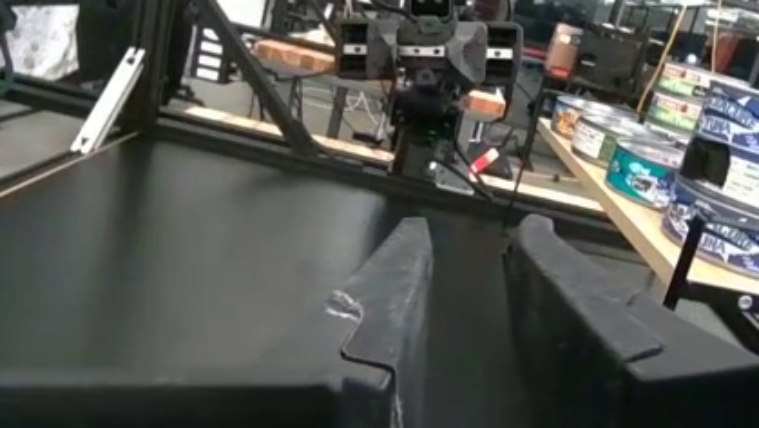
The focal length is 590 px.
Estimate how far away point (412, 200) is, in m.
0.75
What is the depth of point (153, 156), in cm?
69.7
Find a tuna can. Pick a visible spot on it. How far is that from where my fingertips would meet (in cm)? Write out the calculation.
Where the fingertips would meet: pixel (480, 248), depth ≈ 10.9 cm
Tuna can: pixel (754, 252), depth ≈ 31.6 cm
Forward = object depth - fingertip depth = 31.6 - 10.9 = 20.7 cm
Right of the fingertips ≈ 16.8 cm
Down from the fingertips ≈ 3.8 cm
Distance = sqrt(forward^2 + right^2 + down^2) = sqrt(20.7^2 + 16.8^2 + 3.8^2) = 26.9 cm
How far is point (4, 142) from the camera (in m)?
0.64
